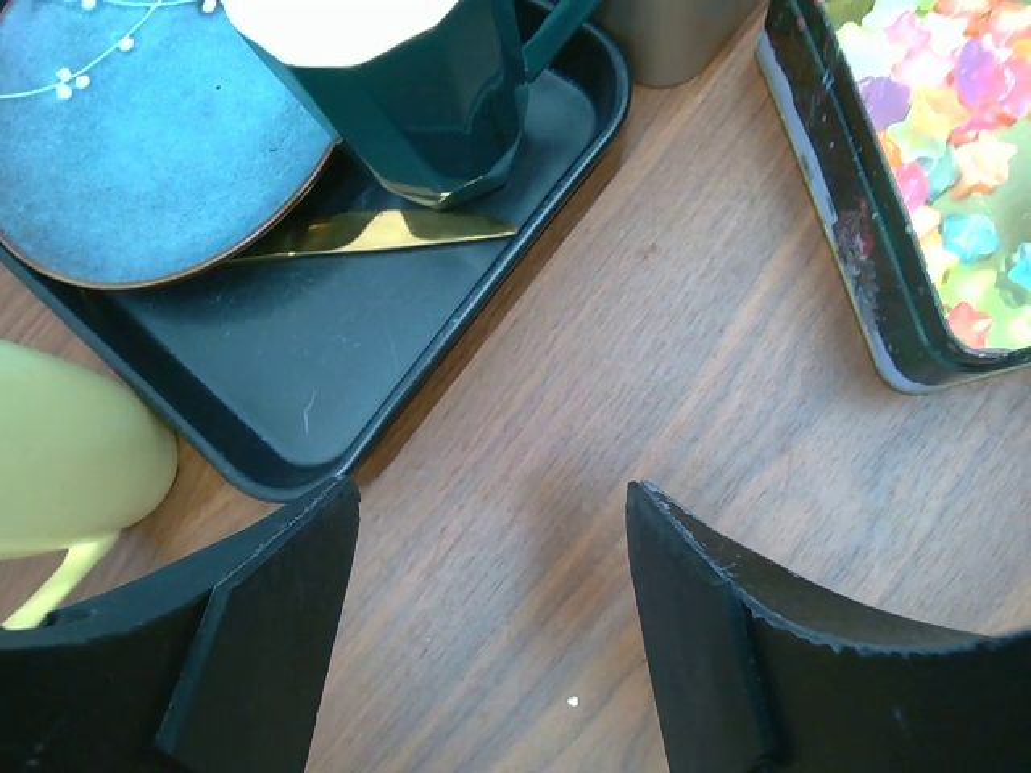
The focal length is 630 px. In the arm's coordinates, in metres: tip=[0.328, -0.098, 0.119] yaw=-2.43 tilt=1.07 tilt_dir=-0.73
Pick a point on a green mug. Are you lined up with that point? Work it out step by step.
Green mug: pixel (427, 97)
Where the gripper would land if it went straight down: (561, 508)
Offset right in the image ≈ -0.026 m
Offset up in the image ≈ 0.121 m
Image right, in the arm's axes = (cos(yaw), sin(yaw)) = (cos(-2.43), sin(-2.43)) = (-0.757, -0.653)
Image up, in the arm's axes = (-sin(yaw), cos(yaw)) = (0.653, -0.757)
Move = offset right * image right + offset up * image up = -0.026 * (-0.757, -0.653) + 0.121 * (0.653, -0.757) = (0.099, -0.075) m
Target = tip + move = (0.328, -0.098) + (0.099, -0.075) = (0.427, -0.173) m
Distance to move = sqrt(0.099^2 + (-0.075)^2) = 0.124 m
Lined up (within 0.02 m)? 0.124 >= 0.02, so no
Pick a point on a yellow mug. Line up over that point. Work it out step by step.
Yellow mug: pixel (65, 451)
Where the gripper would land if it went straight down: (561, 508)
Offset right in the image ≈ -0.165 m
Offset up in the image ≈ 0.017 m
Image right, in the arm's axes = (cos(yaw), sin(yaw)) = (cos(-2.43), sin(-2.43)) = (-0.757, -0.653)
Image up, in the arm's axes = (-sin(yaw), cos(yaw)) = (0.653, -0.757)
Move = offset right * image right + offset up * image up = -0.165 * (-0.757, -0.653) + 0.017 * (0.653, -0.757) = (0.136, 0.095) m
Target = tip + move = (0.328, -0.098) + (0.136, 0.095) = (0.464, -0.003) m
Distance to move = sqrt(0.136^2 + 0.095^2) = 0.166 m
Lined up before the move (within 0.02 m)? 0.166 >= 0.02, so no
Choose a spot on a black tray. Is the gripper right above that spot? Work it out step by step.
Black tray: pixel (403, 322)
Where the gripper would land if it went straight down: (561, 508)
Offset right in the image ≈ -0.069 m
Offset up in the image ≈ 0.079 m
Image right, in the arm's axes = (cos(yaw), sin(yaw)) = (cos(-2.43), sin(-2.43)) = (-0.757, -0.653)
Image up, in the arm's axes = (-sin(yaw), cos(yaw)) = (0.653, -0.757)
Move = offset right * image right + offset up * image up = -0.069 * (-0.757, -0.653) + 0.079 * (0.653, -0.757) = (0.104, -0.015) m
Target = tip + move = (0.328, -0.098) + (0.104, -0.015) = (0.432, -0.113) m
Distance to move = sqrt(0.104^2 + (-0.015)^2) = 0.105 m
Lined up (within 0.02 m)? 0.105 >= 0.02, so no
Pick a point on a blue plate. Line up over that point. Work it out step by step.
Blue plate: pixel (129, 145)
Where the gripper would land if it went straight down: (561, 508)
Offset right in the image ≈ -0.212 m
Offset up in the image ≈ 0.176 m
Image right, in the arm's axes = (cos(yaw), sin(yaw)) = (cos(-2.43), sin(-2.43)) = (-0.757, -0.653)
Image up, in the arm's axes = (-sin(yaw), cos(yaw)) = (0.653, -0.757)
Move = offset right * image right + offset up * image up = -0.212 * (-0.757, -0.653) + 0.176 * (0.653, -0.757) = (0.275, 0.005) m
Target = tip + move = (0.328, -0.098) + (0.275, 0.005) = (0.603, -0.093) m
Distance to move = sqrt(0.275^2 + 0.005^2) = 0.275 m
Lined up before the move (within 0.02 m)? 0.275 >= 0.02, so no
